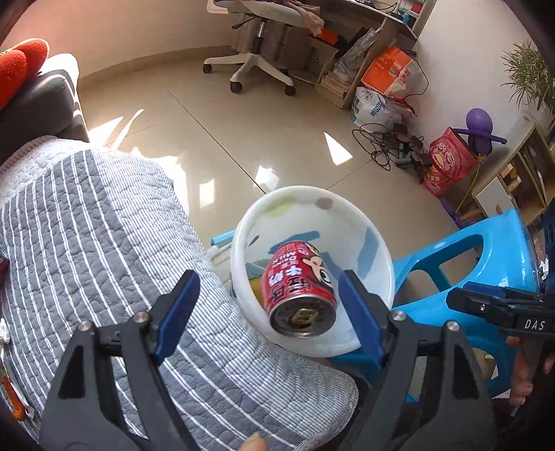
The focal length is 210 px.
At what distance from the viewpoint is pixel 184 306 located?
8.3cm

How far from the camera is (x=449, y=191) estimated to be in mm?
902

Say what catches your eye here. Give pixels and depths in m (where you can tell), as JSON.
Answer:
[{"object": "white trash bin", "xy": [242, 250], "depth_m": 0.182}, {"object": "office chair", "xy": [256, 62], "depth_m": 0.993}, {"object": "red milk can", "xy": [298, 290]}, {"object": "grey striped quilted cushion", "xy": [103, 243], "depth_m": 0.186}]

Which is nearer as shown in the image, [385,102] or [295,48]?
[385,102]

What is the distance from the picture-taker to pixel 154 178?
0.272 metres

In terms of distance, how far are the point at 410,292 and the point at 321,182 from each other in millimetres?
507

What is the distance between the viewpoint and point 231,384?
0.149 metres

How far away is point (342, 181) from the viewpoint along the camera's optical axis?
0.765m

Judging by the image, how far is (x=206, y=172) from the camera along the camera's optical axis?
0.628 meters

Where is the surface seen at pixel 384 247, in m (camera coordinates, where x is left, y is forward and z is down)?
(-0.145, 0.235, 0.036)

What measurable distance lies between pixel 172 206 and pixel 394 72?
49.67 inches

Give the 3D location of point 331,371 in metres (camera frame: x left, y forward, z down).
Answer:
(-0.081, 0.214, 0.198)

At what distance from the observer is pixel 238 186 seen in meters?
0.630

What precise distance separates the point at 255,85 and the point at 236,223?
90.5cm

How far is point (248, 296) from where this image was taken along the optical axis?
0.162m

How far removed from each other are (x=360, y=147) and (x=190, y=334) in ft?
3.453

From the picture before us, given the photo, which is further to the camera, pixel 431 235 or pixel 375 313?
pixel 431 235

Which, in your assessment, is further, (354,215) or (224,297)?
(354,215)
